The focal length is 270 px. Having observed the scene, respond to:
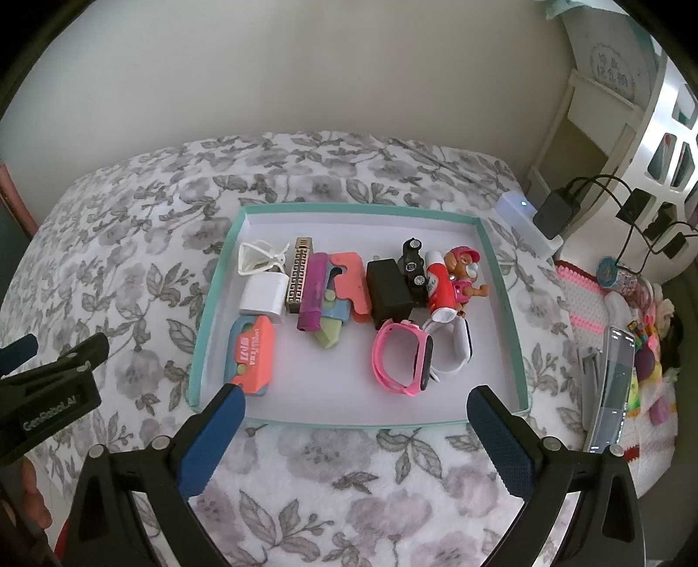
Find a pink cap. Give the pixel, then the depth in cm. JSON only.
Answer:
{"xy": [467, 254], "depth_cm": 26.0}

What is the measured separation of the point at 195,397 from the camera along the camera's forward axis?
0.191 meters

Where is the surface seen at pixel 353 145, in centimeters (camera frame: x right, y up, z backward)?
(-0.1, 28.6, -41.4)

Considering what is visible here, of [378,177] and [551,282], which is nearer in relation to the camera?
[551,282]

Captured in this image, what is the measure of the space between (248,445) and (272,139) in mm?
498

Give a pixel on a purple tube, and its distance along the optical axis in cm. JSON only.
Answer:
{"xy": [315, 290], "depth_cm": 23.5}

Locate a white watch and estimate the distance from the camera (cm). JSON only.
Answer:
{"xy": [456, 348], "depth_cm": 22.4}

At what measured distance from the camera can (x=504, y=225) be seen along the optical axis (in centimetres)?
34.0

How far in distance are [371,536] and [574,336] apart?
341 mm

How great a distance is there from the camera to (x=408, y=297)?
22.1 centimetres

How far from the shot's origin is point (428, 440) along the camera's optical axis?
0.207 m

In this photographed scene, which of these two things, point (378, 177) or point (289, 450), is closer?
point (289, 450)

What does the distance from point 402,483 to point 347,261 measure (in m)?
0.212

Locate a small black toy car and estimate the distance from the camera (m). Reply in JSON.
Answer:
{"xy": [414, 265], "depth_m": 0.251}

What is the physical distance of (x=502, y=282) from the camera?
253mm

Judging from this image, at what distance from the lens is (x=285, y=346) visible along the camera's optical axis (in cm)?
24.0

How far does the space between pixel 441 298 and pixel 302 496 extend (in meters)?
0.203

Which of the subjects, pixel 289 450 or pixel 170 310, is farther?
pixel 170 310

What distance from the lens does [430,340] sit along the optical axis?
21.1 cm

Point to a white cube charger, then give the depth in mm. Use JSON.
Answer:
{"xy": [263, 297], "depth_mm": 231}

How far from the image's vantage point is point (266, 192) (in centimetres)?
34.5

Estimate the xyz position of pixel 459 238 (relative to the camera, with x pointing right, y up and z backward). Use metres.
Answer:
(0.133, 0.087, -0.314)

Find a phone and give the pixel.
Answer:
[613,384]
